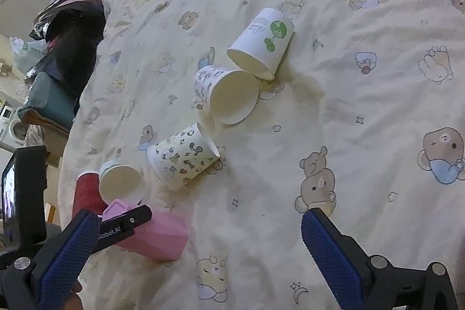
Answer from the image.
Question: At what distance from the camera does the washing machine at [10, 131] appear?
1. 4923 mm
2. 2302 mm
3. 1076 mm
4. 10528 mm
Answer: 2

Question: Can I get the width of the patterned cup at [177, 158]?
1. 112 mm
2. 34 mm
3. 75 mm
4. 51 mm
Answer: 3

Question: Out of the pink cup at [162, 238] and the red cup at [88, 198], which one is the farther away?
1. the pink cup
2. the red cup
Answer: 2

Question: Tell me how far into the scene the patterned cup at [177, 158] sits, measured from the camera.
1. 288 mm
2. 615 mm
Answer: 1

